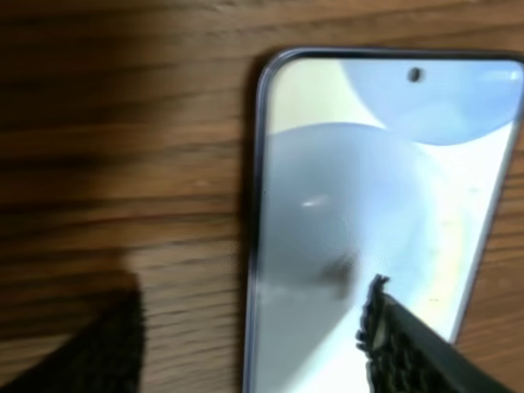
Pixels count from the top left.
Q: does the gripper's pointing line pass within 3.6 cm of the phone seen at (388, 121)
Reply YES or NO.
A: NO
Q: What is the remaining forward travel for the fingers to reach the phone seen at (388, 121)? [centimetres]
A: roughly 2.2 cm
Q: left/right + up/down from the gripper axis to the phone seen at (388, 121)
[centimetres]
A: right: 3.8 cm and up: 4.3 cm
